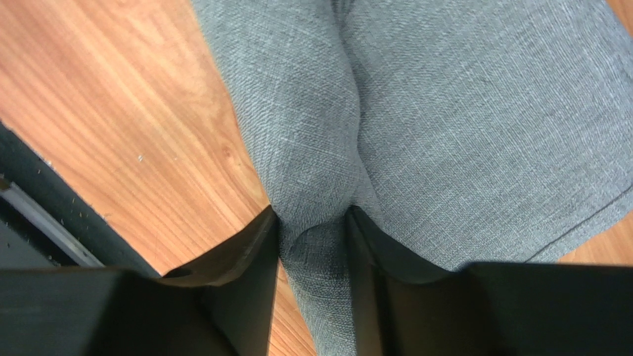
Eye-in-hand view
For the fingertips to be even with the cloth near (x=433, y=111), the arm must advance three centimetres.
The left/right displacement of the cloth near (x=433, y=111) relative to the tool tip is six centimetres right.
